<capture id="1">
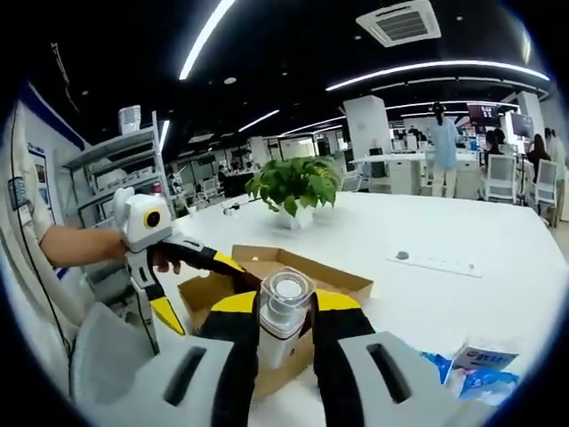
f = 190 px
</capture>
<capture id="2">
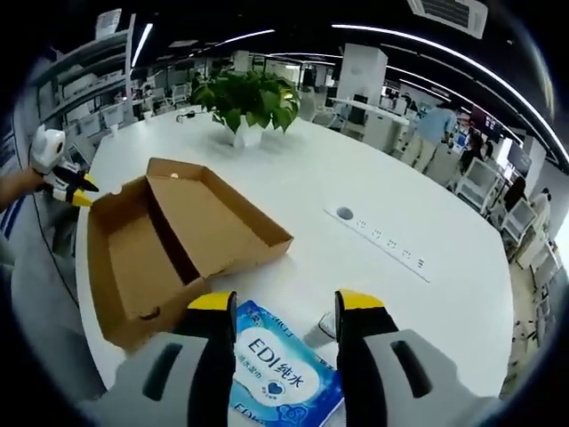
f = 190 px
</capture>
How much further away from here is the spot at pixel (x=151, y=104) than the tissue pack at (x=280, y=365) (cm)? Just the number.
346.2
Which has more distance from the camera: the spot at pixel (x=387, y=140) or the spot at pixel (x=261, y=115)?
spot at pixel (x=387, y=140)
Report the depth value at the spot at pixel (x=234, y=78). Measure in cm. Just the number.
43.5
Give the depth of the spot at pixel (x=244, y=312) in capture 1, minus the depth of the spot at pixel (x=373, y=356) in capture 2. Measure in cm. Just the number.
3.5
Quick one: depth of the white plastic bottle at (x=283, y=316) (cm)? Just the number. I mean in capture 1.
9.8
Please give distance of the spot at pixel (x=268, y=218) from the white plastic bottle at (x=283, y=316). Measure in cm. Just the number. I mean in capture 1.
89.4
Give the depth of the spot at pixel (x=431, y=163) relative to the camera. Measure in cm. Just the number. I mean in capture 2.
200.0
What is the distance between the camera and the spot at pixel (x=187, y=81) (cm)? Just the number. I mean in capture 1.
226.9
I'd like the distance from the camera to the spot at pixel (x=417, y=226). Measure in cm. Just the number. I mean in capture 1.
54.6
